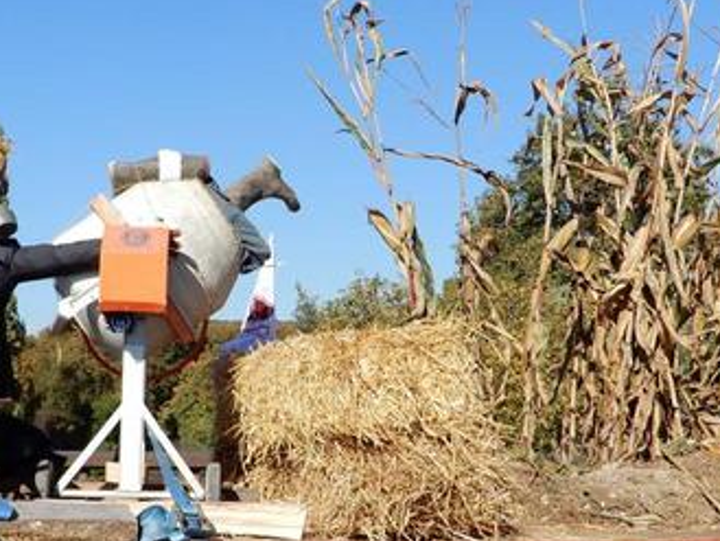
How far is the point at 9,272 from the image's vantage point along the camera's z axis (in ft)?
15.7

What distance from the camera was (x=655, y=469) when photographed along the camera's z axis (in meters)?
5.13

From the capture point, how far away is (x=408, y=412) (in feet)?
13.2

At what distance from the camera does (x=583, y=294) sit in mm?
5899

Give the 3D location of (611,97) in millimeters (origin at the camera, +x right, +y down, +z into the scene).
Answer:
(1146, -787, 6240)

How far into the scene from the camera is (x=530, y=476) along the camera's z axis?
16.9 feet

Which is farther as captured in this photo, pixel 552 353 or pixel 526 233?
pixel 526 233

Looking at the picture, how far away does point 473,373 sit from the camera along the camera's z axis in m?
4.28

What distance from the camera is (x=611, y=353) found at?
577 centimetres

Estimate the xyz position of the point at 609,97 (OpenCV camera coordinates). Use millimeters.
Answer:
(1124, -779, 6175)

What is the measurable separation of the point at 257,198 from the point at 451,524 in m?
2.02

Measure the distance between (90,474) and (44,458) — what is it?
4.77 ft

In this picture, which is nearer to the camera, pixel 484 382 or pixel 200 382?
pixel 484 382

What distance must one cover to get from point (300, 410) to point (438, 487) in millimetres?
488

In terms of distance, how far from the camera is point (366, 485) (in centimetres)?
397

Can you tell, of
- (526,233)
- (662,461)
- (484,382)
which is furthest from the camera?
(526,233)

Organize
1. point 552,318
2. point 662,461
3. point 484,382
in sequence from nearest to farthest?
point 484,382 < point 662,461 < point 552,318

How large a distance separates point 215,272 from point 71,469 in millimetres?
930

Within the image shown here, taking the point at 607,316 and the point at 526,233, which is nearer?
the point at 607,316

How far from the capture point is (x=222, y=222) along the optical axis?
5.16 m

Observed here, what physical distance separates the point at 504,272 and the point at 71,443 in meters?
4.99

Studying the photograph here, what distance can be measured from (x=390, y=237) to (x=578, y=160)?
1.34 meters

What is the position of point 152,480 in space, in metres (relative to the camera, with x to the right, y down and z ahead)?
(-0.93, 0.94, 5.91)
